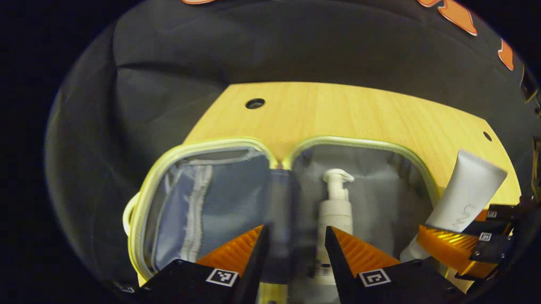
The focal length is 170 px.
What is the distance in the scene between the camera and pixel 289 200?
196 mm

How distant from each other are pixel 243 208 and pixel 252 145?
111mm

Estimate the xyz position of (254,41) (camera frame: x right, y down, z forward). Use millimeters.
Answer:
(-59, -337, 366)

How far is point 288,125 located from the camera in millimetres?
397

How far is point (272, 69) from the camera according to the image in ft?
1.515

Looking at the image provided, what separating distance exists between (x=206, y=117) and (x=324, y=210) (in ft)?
1.424

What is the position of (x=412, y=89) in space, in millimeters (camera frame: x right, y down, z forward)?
(433, -242, 365)

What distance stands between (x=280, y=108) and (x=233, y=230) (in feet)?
1.186

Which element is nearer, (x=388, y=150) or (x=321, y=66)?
(x=388, y=150)

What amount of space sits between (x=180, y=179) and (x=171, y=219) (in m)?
0.086

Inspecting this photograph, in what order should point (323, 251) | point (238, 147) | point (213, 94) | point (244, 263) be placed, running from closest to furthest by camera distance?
1. point (244, 263)
2. point (323, 251)
3. point (238, 147)
4. point (213, 94)

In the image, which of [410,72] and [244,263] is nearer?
[244,263]

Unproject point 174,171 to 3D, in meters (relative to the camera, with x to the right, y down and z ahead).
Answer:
(-0.184, 0.039, 0.286)

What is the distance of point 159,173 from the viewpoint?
0.256m

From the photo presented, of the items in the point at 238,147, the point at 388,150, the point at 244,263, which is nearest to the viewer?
the point at 244,263

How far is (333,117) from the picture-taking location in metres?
0.398

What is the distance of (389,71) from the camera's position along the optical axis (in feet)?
1.146

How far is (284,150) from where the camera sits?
34.2 centimetres

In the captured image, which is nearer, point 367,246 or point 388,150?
point 367,246

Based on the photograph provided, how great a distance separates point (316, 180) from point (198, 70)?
1.765ft

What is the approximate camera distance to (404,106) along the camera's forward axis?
0.389m

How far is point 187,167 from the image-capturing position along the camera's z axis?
0.291 m

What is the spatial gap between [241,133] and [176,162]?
172 millimetres
